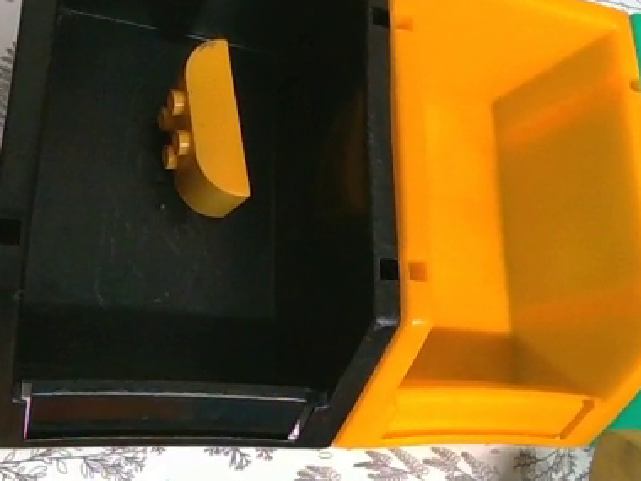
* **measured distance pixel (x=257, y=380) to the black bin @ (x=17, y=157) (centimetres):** 13.3
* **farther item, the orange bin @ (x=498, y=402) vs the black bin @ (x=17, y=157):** orange bin
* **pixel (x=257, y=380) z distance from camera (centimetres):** 25.8
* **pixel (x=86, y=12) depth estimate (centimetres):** 25.9
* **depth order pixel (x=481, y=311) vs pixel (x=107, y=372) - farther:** pixel (x=481, y=311)
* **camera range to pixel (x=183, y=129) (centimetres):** 24.1
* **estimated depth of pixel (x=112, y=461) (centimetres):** 23.1
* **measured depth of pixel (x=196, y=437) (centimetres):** 21.4
